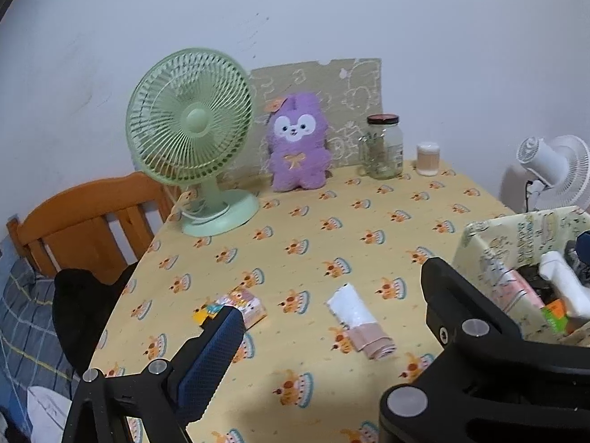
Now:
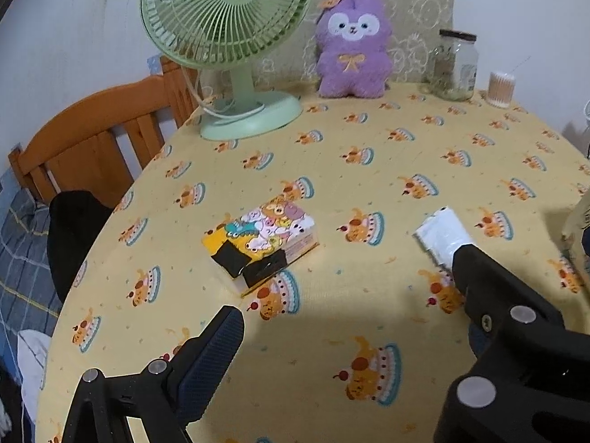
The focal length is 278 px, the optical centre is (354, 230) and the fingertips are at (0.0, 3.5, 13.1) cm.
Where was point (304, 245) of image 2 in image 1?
[255, 317]
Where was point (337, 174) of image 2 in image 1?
[281, 263]
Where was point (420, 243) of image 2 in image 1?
[330, 310]
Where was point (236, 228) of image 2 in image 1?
[213, 308]
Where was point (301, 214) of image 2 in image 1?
[252, 297]
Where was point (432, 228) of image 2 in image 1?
[336, 299]
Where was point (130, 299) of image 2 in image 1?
[146, 355]
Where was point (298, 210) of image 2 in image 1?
[250, 295]
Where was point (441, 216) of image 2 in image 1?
[343, 290]
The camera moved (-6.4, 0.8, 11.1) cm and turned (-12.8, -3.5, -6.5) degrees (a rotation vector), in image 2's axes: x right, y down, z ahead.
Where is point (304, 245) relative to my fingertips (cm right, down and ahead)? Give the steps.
In image 1: (255, 317)
Lens distortion: too large to triangulate
Depth ≈ 19.6 cm
Right of the camera = (x - centre x) · depth / focal length = (304 - 354) · 19.6 / 278 = -3.5 cm
Down from the camera = (y - centre y) · depth / focal length = (245 - 230) · 19.6 / 278 = 1.1 cm
From the fingertips = (right, down, depth) - fingertips = (-3.5, 1.1, 19.6) - (0.0, 3.5, 13.1) = (-3.5, -2.4, 6.5) cm
Between the fingers? no
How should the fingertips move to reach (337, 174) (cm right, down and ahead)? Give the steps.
In image 1: (281, 263)
Lens distortion: too large to triangulate
Depth ≈ 28.1 cm
Right of the camera = (x - centre x) · depth / focal length = (337 - 354) · 28.1 / 278 = -1.7 cm
Down from the camera = (y - centre y) · depth / focal length = (174 - 230) · 28.1 / 278 = -5.7 cm
From the fingertips = (right, down, depth) - fingertips = (-1.7, -5.7, 28.1) - (0.0, 3.5, 13.1) = (-1.7, -9.2, 15.0) cm
Between the fingers? no
